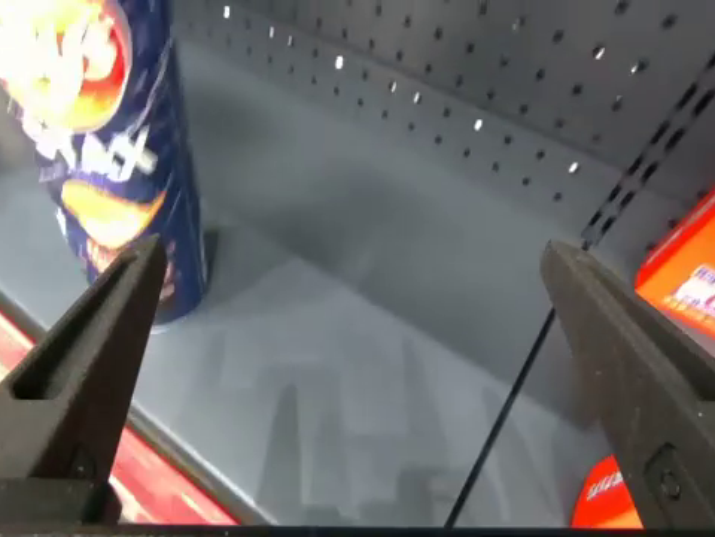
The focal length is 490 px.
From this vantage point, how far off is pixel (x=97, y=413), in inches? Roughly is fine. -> 3 in.
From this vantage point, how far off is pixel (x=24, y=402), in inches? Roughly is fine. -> 3 in.
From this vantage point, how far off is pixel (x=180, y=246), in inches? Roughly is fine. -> 9 in.
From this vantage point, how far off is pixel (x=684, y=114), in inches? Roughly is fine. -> 11 in.
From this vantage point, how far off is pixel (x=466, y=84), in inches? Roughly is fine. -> 13 in.
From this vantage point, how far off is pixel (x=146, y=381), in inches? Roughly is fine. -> 10 in.
